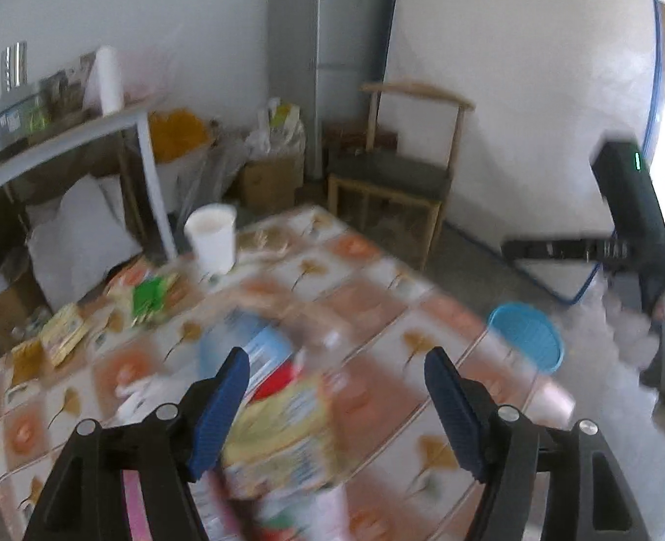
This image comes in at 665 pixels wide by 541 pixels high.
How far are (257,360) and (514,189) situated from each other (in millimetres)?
1361

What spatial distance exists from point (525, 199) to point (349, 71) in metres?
1.215

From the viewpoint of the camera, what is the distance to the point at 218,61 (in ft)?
5.026

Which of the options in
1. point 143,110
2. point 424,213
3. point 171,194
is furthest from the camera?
point 424,213

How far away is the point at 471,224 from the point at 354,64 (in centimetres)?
115.9

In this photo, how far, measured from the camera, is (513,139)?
1.069m

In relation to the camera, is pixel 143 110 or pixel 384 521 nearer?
pixel 384 521

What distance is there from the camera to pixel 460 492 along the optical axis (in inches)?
7.90

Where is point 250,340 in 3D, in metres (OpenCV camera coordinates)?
(-0.060, 0.051, 0.213)

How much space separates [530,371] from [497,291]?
951mm

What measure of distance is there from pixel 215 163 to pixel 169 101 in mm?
811

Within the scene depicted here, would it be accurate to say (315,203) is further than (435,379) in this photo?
Yes

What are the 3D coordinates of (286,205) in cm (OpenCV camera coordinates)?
(-24.9, -35.7, 161.3)

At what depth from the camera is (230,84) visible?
5.497 ft

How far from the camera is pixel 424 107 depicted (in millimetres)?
1380

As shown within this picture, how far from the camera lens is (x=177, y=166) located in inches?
53.04

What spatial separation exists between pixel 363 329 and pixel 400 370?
2.83 inches

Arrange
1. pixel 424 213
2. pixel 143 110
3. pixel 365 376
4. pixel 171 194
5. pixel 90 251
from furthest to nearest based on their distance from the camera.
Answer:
pixel 424 213
pixel 171 194
pixel 90 251
pixel 143 110
pixel 365 376

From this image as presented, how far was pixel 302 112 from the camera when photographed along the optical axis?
1647 mm

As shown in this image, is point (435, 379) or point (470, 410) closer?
point (470, 410)

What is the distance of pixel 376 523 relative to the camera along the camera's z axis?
0.608ft

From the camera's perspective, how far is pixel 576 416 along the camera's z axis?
0.665 m

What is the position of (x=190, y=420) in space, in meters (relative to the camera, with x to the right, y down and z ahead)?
(-0.042, 0.044, 0.073)
